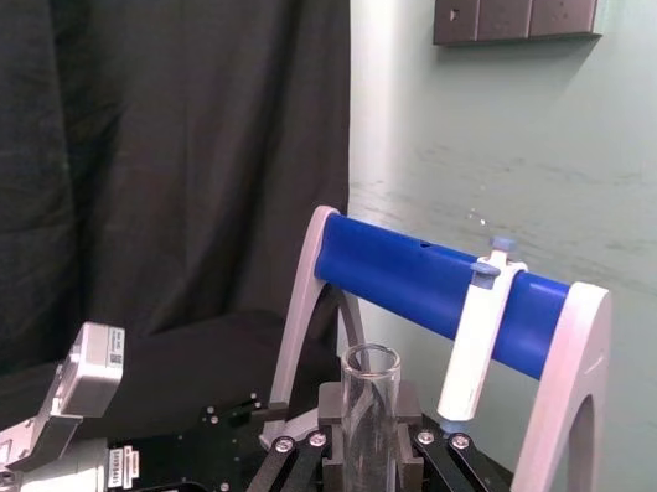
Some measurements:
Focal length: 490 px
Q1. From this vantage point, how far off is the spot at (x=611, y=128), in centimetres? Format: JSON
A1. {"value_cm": 65.2}

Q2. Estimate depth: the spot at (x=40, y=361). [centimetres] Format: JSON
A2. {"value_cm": 76.3}

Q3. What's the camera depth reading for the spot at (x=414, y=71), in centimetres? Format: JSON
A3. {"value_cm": 89.1}

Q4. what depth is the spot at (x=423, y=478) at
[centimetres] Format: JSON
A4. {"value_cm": 13.0}

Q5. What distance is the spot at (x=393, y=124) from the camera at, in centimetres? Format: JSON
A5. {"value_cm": 96.2}

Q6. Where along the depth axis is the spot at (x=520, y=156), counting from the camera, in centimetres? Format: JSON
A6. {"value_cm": 76.6}

